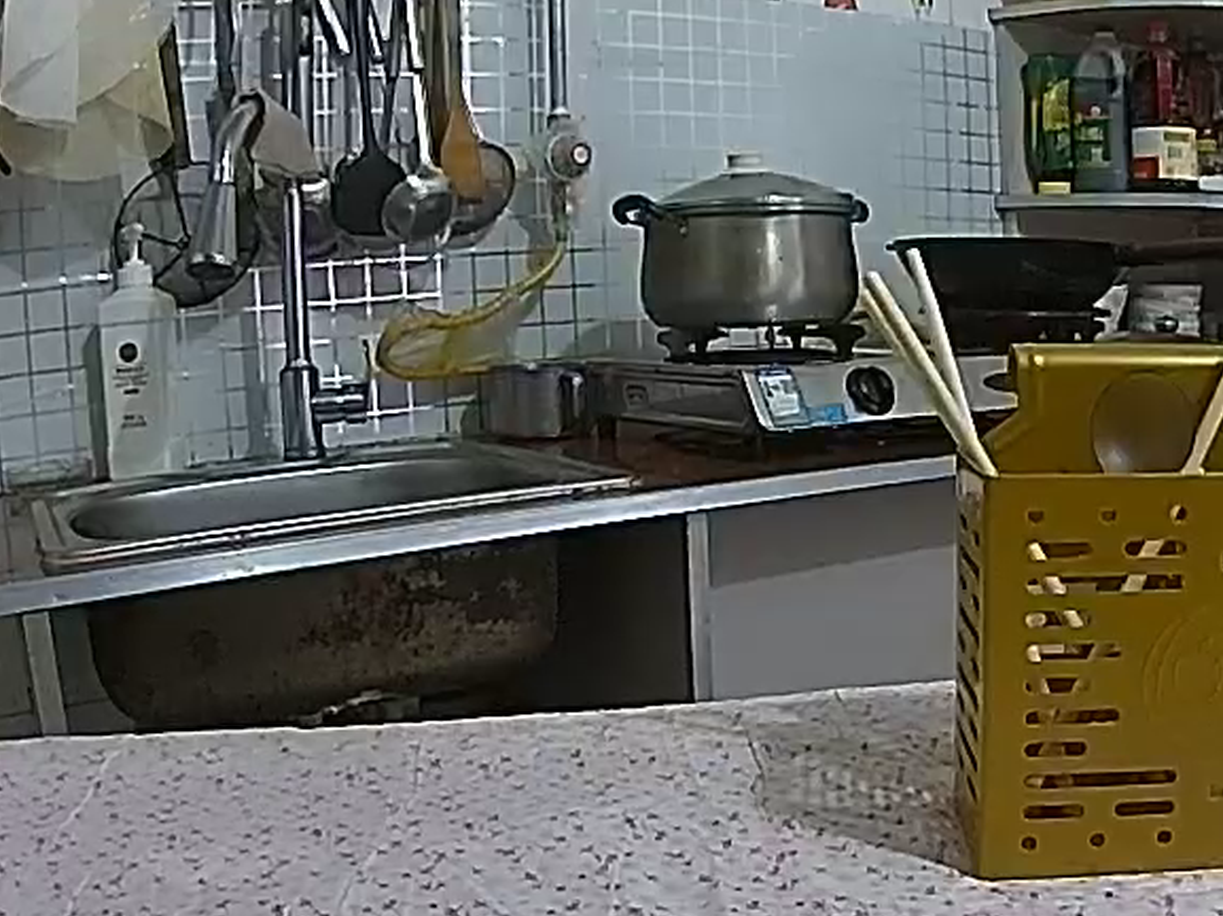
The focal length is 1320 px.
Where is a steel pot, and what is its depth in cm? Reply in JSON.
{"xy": [751, 242], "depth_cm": 136.9}
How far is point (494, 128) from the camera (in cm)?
157.7
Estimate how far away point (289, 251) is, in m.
1.340
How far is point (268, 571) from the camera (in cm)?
104.0
